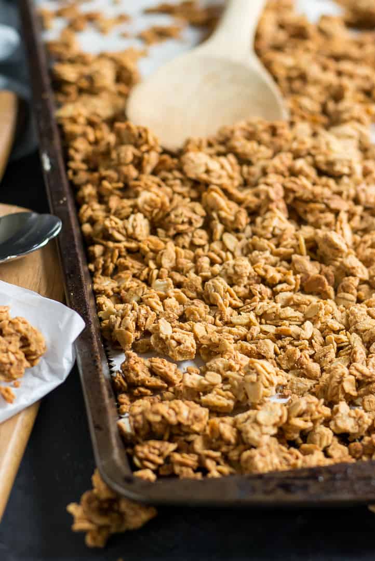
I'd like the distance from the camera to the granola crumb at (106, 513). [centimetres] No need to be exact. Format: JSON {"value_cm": 43}
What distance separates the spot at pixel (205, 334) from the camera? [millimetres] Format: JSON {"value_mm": 480}
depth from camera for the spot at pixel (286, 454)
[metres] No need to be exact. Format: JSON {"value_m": 0.43}
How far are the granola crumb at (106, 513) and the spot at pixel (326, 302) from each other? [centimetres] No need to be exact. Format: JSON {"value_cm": 16}
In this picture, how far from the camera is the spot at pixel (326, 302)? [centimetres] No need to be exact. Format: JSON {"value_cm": 50}
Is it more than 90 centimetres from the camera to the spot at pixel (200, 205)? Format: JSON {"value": false}
